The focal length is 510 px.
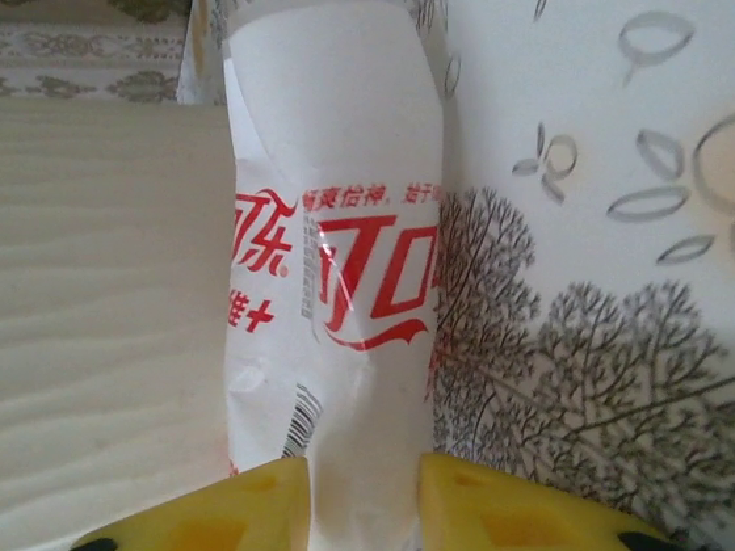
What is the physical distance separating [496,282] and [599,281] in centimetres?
2.1

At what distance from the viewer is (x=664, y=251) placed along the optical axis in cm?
5.9

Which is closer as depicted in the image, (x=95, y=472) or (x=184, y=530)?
(x=184, y=530)

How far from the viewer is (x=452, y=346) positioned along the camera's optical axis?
103mm

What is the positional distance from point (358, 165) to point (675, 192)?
5.8 cm

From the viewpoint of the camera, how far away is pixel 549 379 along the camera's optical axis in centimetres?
7.9

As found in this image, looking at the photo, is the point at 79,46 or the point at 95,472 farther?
the point at 79,46

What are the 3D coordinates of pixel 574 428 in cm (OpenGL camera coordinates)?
(3.1, -2.3, -7.6)

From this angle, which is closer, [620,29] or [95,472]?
[620,29]

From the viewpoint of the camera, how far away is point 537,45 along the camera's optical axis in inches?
2.81

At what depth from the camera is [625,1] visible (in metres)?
0.06

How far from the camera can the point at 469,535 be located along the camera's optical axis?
63 mm

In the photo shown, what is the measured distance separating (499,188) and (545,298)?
0.76 inches

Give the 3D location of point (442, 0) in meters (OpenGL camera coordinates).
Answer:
(0.013, 0.048, -0.089)

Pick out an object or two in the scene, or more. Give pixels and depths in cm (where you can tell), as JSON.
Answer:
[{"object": "crumpled clear bottle", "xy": [335, 234]}, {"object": "bin", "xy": [66, 299]}, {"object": "leaf-patterned tablecloth", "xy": [591, 365], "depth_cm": 7.1}]

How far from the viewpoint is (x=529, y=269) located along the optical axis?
7.9cm

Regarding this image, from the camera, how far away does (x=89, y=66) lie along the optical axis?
37.7 cm

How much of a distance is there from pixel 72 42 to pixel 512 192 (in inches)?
14.88
